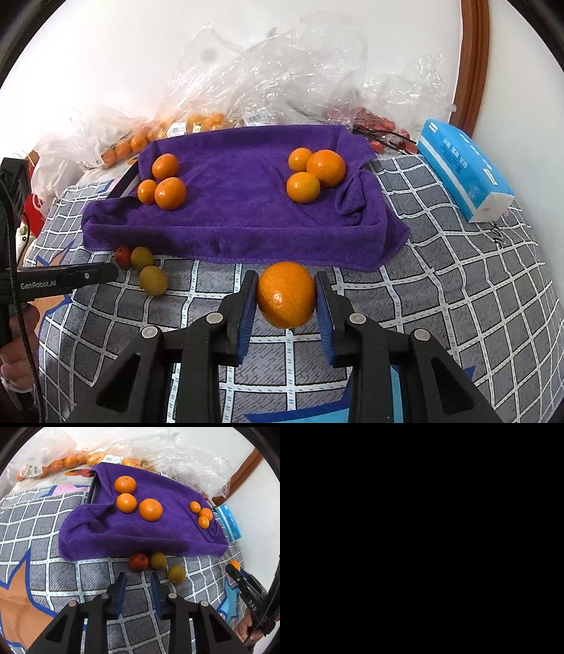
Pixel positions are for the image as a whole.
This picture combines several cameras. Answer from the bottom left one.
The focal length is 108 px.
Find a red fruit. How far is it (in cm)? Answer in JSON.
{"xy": [139, 562], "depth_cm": 12.5}
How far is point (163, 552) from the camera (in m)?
0.146
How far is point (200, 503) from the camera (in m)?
0.283
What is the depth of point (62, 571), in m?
0.097
